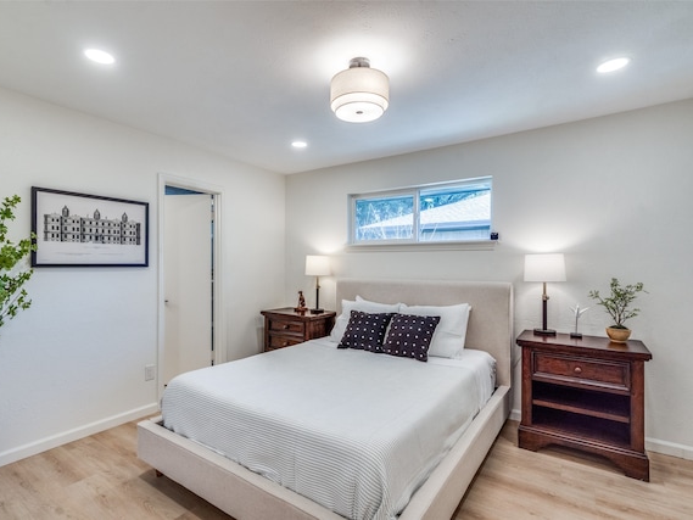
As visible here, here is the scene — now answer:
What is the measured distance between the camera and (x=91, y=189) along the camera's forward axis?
278 centimetres

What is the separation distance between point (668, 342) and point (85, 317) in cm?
428

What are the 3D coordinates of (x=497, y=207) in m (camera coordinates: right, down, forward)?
(1.35, -0.47, 3.35)

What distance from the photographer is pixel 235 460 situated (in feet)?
5.97

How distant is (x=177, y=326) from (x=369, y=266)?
85.6 inches

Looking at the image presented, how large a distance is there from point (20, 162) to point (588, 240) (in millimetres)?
4201

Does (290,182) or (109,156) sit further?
(290,182)

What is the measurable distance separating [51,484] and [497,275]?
356cm

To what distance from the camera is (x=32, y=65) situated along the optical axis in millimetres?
2073

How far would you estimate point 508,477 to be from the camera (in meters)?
2.33

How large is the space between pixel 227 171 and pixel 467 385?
10.2ft

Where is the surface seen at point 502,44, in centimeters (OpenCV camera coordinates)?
(82, -113, 196)

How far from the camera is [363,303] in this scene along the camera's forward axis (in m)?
3.56

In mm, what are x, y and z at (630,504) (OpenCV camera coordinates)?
(1570, 1358, 2091)

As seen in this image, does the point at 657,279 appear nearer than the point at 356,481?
No

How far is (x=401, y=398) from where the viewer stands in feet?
6.57

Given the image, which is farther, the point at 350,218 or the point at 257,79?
the point at 350,218

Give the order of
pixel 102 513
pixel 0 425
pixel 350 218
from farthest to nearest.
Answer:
pixel 350 218
pixel 0 425
pixel 102 513

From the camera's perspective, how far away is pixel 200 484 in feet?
6.16

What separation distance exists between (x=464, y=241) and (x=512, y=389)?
134 cm

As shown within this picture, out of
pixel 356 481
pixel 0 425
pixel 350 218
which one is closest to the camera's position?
pixel 356 481

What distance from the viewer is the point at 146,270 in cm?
314

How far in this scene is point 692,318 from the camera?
262cm
